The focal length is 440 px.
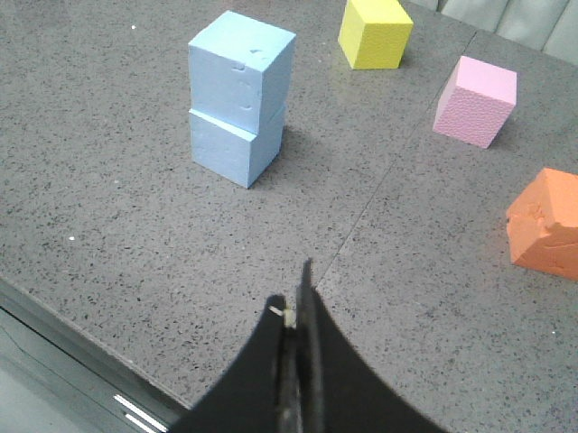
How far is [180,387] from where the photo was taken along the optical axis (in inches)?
11.19

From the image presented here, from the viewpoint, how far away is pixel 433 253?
0.38 m

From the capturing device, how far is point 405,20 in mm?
507

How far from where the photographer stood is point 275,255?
1.166ft

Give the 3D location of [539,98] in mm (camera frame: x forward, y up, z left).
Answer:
(555, 133, -313)

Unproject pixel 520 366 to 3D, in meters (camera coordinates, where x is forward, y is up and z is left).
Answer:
(0.325, -0.116, -0.169)

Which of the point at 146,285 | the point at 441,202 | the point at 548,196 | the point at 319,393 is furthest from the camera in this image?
the point at 441,202

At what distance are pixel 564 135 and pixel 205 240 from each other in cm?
42.6

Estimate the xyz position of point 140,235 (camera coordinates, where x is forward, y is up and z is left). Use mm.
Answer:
(351, -23, 115)

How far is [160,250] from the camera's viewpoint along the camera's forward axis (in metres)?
0.34

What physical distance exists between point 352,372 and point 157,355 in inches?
9.75

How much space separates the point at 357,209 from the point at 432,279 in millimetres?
86

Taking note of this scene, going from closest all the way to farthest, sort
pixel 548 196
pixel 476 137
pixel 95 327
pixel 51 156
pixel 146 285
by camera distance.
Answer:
pixel 95 327 < pixel 146 285 < pixel 548 196 < pixel 51 156 < pixel 476 137

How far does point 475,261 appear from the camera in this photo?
380 mm

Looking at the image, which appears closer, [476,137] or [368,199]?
[368,199]

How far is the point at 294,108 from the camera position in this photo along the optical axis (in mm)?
477

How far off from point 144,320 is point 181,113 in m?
0.22

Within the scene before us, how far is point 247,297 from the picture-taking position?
0.33 m

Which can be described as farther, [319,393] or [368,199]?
[368,199]

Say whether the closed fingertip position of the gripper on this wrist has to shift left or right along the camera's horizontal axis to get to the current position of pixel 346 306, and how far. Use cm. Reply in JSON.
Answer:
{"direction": "right", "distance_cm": 4.2}

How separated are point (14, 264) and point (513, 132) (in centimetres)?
50.1

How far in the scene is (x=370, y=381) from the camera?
0.245 feet

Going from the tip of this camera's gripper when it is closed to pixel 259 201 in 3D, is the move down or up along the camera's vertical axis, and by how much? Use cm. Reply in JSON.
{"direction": "up", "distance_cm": 3.6}

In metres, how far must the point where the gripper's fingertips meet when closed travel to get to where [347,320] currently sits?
0.22

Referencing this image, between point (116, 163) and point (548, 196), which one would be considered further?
point (116, 163)

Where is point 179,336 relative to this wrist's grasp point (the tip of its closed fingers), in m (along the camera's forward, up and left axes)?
(0.188, -0.057, 0.076)

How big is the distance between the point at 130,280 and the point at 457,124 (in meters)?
0.35
